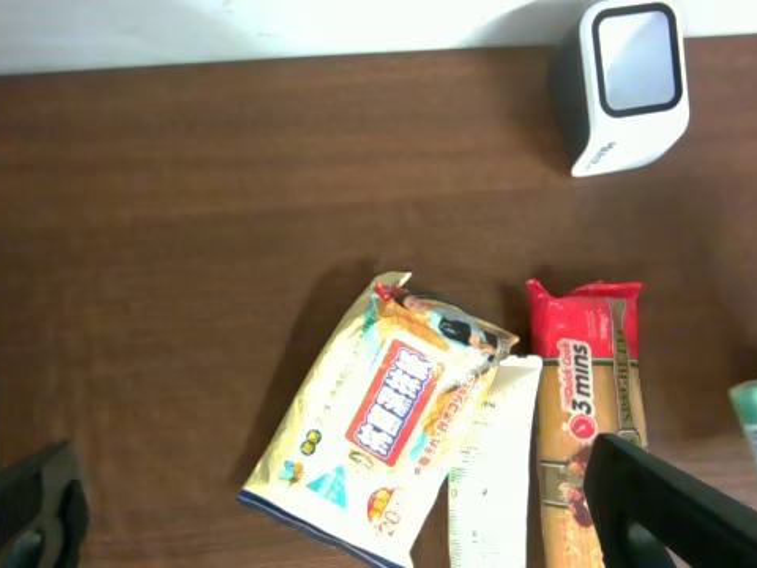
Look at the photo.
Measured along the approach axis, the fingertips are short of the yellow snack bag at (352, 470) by 202 mm.
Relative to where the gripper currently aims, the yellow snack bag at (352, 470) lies 10 mm right and 211 mm down.
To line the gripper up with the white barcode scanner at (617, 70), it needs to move 225 mm right.
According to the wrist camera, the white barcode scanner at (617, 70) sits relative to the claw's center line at 48 mm up.
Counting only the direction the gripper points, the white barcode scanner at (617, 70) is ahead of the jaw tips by 375 mm.
